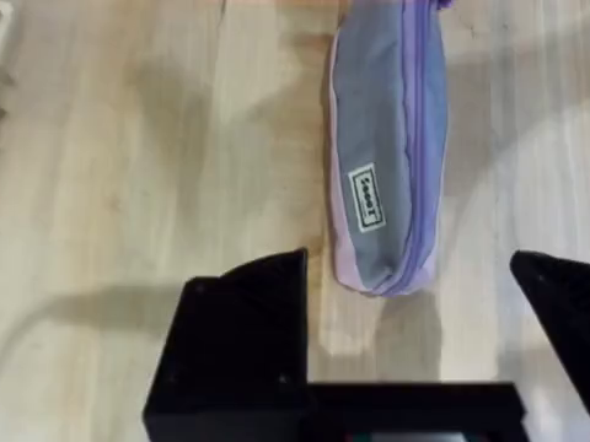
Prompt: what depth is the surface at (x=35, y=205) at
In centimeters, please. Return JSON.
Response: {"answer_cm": 29.9}

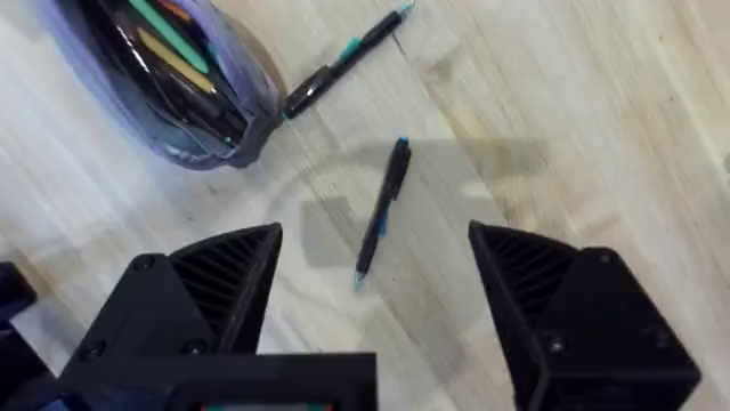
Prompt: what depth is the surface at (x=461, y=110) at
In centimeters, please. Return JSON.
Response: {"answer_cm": 36.8}

